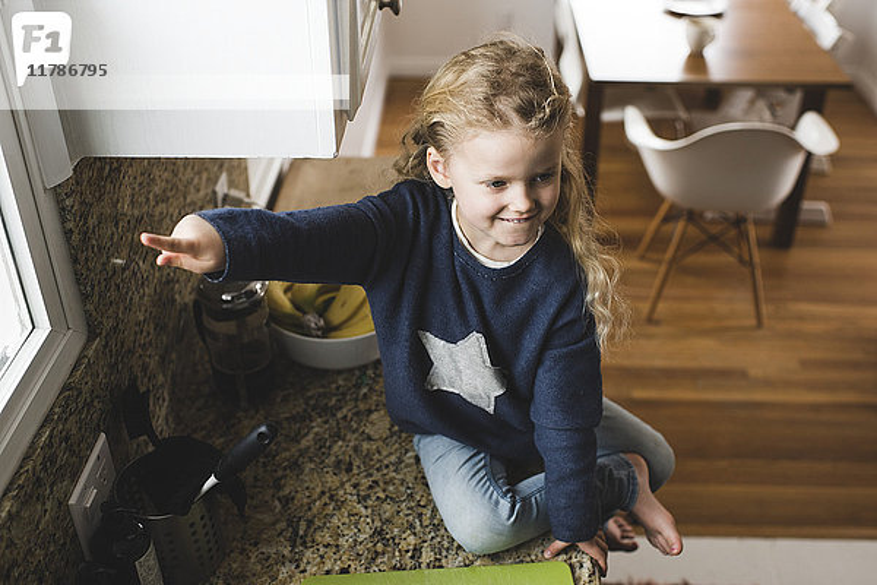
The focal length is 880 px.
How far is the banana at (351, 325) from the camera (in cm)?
148.3
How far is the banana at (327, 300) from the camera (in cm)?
152.5
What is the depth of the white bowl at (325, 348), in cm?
144.3
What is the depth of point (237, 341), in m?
1.35
